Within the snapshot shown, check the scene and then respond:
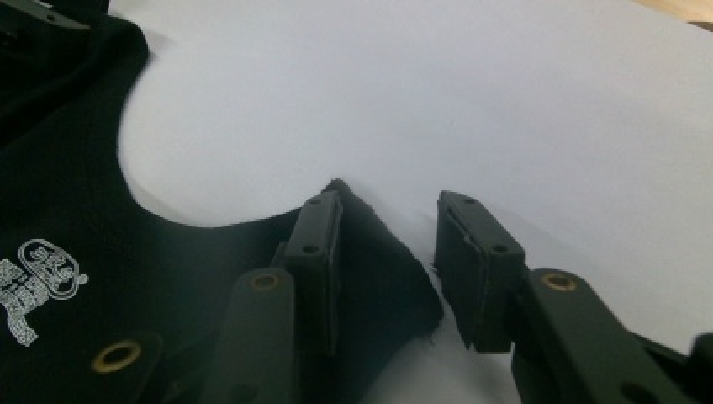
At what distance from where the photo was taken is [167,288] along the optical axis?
0.313ft

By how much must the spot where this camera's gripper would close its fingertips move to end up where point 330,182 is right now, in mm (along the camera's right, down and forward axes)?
(-18, -15, 14)

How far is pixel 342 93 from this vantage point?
5.69 inches

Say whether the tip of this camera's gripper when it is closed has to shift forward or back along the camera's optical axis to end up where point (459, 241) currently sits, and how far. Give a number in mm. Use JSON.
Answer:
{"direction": "back", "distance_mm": 33}

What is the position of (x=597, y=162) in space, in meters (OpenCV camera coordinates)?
(0.083, -0.014, 0.124)

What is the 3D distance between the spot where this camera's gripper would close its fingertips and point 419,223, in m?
0.013

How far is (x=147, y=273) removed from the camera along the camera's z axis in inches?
3.81

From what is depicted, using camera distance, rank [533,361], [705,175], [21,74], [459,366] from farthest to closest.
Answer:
[21,74] > [705,175] > [459,366] > [533,361]

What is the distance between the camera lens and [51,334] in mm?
91

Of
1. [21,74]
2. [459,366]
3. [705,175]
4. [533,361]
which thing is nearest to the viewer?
[533,361]

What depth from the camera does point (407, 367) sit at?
8.4 cm

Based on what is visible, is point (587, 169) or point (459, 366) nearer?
point (459, 366)

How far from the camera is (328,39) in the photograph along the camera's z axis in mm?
160

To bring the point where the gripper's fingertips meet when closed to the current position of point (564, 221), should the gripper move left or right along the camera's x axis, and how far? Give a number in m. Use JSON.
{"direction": "right", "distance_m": 0.057}

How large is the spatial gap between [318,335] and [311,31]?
5.38 inches

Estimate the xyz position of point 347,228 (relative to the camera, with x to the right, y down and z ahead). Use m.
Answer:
(-0.002, 0.007, 0.098)

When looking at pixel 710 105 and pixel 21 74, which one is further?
pixel 21 74

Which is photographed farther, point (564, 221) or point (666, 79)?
point (666, 79)

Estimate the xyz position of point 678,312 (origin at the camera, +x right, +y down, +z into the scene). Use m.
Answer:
(0.090, 0.030, 0.100)

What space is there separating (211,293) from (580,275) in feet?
0.343

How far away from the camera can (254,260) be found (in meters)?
0.097

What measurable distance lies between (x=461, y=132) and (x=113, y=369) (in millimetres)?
120

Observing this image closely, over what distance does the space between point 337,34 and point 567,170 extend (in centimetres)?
10.9

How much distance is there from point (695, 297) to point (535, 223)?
45 millimetres

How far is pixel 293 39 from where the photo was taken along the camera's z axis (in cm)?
16.1

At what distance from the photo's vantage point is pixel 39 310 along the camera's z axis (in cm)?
9.3

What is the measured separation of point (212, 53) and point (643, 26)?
184 millimetres
